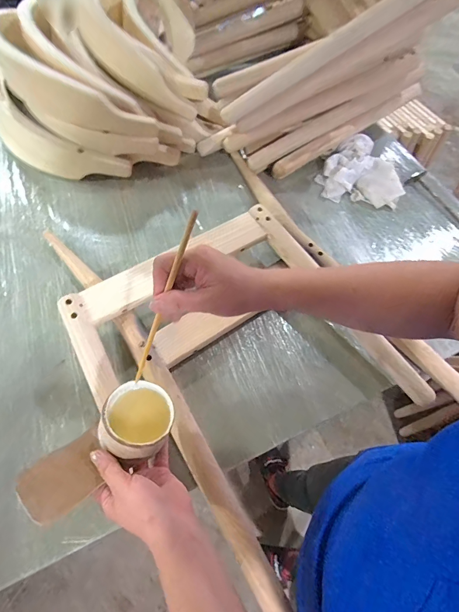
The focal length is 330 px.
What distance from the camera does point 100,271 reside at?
1.994 feet

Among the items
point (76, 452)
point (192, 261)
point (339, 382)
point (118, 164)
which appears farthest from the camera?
point (118, 164)

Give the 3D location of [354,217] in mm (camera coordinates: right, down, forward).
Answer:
(264, -187, 705)

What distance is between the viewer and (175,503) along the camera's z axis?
0.336 metres

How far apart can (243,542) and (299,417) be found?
182 mm

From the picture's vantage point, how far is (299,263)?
0.583 meters

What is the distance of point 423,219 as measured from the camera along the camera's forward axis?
2.325 ft

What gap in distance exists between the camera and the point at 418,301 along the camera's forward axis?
34.2 centimetres

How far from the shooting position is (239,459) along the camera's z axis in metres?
0.489

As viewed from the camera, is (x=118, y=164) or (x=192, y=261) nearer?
(x=192, y=261)

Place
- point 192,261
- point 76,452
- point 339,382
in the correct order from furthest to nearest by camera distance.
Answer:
point 339,382
point 76,452
point 192,261

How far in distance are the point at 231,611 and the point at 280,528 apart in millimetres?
941

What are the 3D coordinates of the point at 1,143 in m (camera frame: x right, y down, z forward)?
(-0.502, -0.357, 0.736)

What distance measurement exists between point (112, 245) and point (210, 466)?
17.05 inches

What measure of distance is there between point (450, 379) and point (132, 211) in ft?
2.113

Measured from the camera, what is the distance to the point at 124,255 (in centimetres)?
63.1

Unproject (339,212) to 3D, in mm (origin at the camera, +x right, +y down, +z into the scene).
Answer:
(233, -197, 708)

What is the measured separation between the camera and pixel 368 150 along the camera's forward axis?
28.74 inches

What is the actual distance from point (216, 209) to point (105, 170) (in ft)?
0.790

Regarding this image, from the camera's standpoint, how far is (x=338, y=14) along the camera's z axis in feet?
2.523

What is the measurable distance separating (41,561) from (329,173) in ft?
2.694

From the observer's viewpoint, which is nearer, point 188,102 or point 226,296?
point 226,296

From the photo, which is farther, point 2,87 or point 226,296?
point 2,87
